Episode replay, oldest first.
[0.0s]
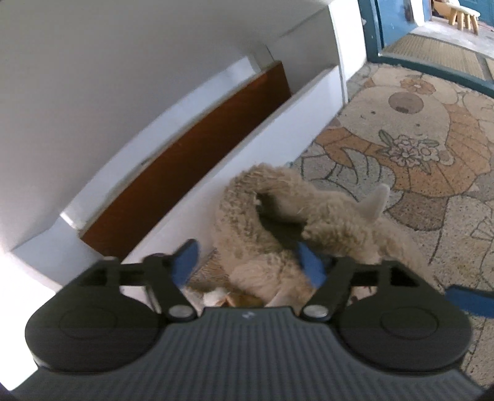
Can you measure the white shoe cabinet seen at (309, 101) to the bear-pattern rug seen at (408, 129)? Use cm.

16.5 cm

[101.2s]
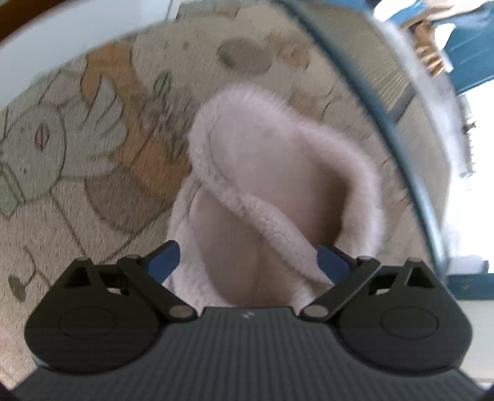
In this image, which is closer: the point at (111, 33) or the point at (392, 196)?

the point at (111, 33)

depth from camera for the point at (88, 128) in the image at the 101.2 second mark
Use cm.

18.9 cm

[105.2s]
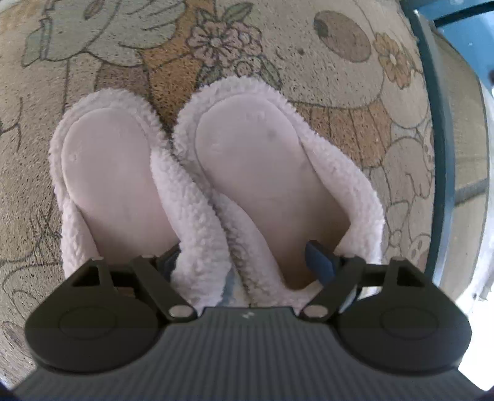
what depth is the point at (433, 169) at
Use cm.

25.7 cm

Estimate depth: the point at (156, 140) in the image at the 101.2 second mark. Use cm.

21.9 cm

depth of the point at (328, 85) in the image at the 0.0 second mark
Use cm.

31.7 cm

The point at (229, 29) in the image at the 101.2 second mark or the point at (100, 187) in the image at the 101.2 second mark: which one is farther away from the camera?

the point at (229, 29) in the image at the 101.2 second mark

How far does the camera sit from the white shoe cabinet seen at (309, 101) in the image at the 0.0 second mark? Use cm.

29.7 cm

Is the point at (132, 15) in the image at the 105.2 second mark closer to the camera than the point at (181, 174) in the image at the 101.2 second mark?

yes

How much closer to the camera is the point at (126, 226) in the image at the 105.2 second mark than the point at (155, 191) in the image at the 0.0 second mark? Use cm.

18.8 cm

